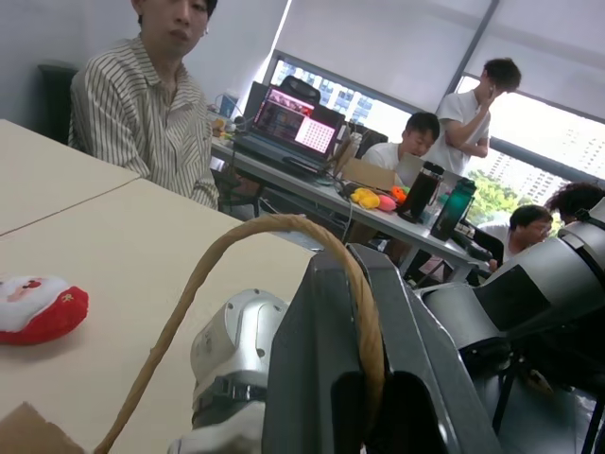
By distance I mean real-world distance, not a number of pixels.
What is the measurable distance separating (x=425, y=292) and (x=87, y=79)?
981mm

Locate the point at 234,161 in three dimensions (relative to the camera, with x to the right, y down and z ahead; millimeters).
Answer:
(-208, -233, 1256)

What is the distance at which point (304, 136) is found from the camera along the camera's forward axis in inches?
57.93

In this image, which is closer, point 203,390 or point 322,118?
point 203,390

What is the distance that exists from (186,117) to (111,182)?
0.528 meters

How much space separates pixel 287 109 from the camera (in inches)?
57.50

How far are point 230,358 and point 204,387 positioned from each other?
0.062ft

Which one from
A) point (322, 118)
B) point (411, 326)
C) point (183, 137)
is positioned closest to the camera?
point (411, 326)

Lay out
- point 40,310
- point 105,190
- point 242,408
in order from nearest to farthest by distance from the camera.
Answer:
point 242,408
point 40,310
point 105,190

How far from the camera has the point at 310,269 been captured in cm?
7.4

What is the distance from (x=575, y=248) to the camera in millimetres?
282

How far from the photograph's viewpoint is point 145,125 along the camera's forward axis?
1009 millimetres

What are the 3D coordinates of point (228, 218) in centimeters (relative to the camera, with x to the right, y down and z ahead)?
(-12.1, -2.0, 66.1)

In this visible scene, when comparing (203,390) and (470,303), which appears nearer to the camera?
(203,390)

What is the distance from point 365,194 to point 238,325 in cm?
104.3

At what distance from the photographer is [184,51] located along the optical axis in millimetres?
955

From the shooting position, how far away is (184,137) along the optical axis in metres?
1.091

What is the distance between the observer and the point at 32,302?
0.277 meters

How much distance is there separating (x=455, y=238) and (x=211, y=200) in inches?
32.31

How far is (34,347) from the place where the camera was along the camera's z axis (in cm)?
28.9

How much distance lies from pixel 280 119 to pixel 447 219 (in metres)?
0.738

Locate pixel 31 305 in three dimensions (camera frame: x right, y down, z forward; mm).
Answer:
(-196, 56, 275)

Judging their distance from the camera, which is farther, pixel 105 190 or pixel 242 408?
pixel 105 190
